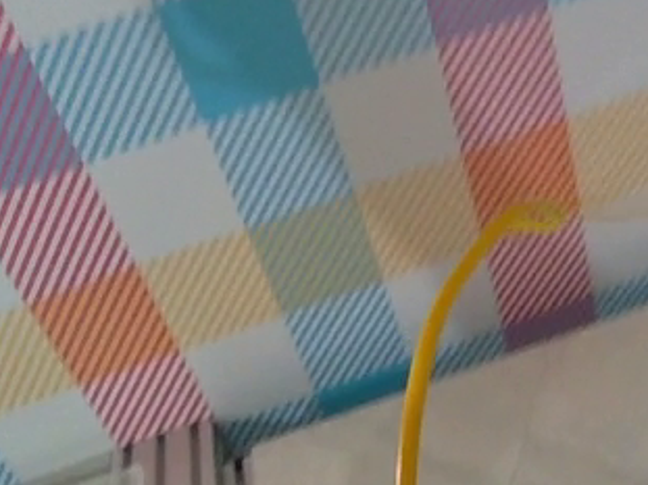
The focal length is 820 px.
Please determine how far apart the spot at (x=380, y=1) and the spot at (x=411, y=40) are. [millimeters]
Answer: 36 mm
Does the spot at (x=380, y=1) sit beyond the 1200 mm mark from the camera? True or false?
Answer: false
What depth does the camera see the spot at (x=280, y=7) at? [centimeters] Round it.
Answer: 56 cm
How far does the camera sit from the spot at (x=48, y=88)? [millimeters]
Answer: 559 mm
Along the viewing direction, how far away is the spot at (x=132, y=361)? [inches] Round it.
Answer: 26 in
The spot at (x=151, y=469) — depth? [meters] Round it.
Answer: 0.68 m
